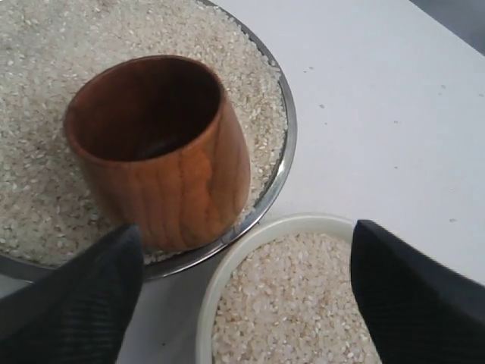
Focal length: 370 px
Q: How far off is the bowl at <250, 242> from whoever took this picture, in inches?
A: 7.4 in
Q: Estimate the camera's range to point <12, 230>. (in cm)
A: 18.8 cm
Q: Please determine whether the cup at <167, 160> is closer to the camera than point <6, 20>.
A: yes
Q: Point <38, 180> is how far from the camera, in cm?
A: 20.7 cm
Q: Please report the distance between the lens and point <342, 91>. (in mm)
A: 328 mm
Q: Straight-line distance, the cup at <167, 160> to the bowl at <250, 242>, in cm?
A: 7.6 cm
